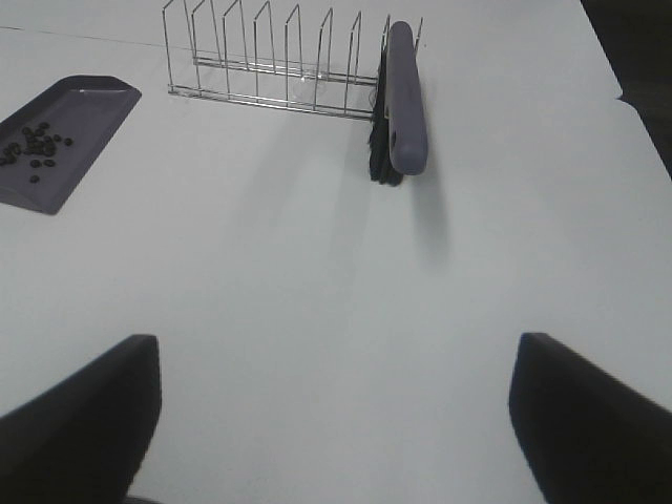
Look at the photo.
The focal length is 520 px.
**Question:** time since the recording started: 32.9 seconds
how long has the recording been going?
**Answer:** 32.9 seconds

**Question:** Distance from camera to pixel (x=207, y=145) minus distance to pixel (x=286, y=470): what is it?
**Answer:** By about 24.1 centimeters.

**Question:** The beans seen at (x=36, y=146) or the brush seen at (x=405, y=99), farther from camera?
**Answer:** The beans lie farther out.

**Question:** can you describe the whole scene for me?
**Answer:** a mostly empty white table is seen from above, with a wire rack at the far edge and a dark-bristled brush next to it. off to the left is a flat grey tray with a scatter of small dark bean-like pieces. two dark, blurry gripper fingers poke in at the bottom corners.

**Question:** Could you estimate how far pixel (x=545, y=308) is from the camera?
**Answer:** Looks like 45.0 centimeters.

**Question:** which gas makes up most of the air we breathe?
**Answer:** nitrogen

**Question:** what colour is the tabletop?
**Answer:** the tabletop is white.

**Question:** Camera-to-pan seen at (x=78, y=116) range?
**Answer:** That's 60.1 centimeters.

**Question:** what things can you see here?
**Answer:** there's a wire rack, a grey brush with black bristles, and a grey dustpan-like tray with small dark bean-like bits in it.

